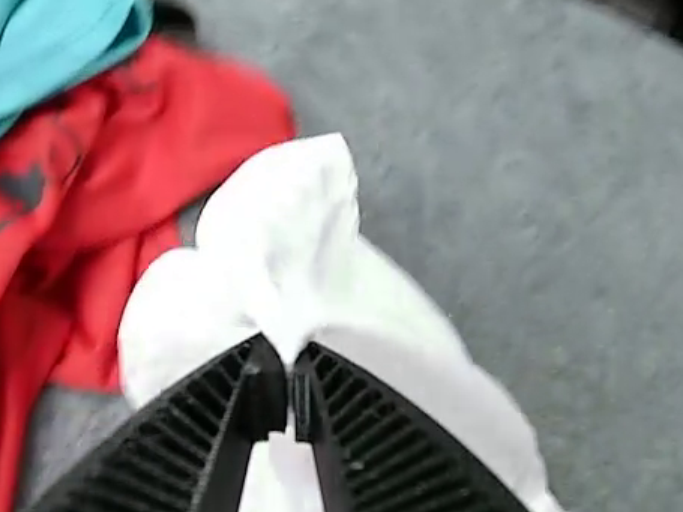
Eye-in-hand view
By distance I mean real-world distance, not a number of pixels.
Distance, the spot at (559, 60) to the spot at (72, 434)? around 12.4 inches
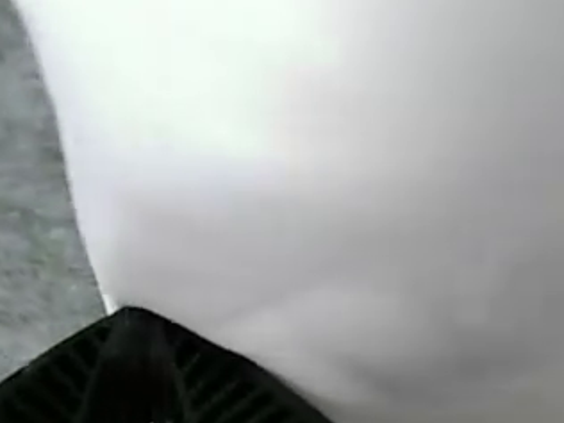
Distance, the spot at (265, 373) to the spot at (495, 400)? around 1.2 inches
